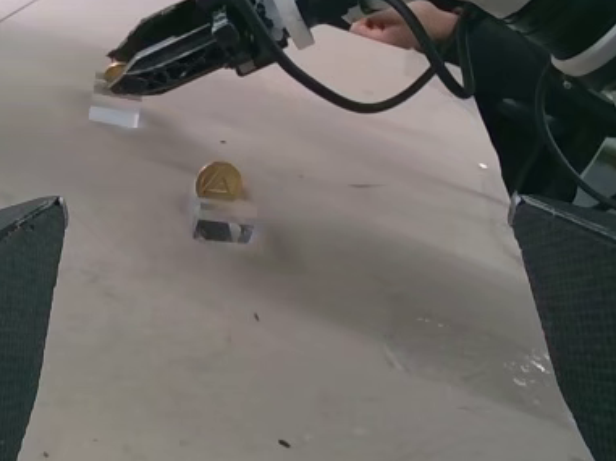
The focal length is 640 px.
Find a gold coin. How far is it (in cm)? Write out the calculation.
Location: (219, 183)
Edges: (196, 181), (243, 181)
Size in the image = 243 − 196 = 47 px
Actual size ≈ 2.4 cm
Distance from the camera = focal length × actual size ÷ size in the image = 640 × 2.4 ÷ 47 = 32.7 cm
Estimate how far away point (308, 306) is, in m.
0.290
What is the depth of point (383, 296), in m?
0.310
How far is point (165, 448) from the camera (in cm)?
21.2
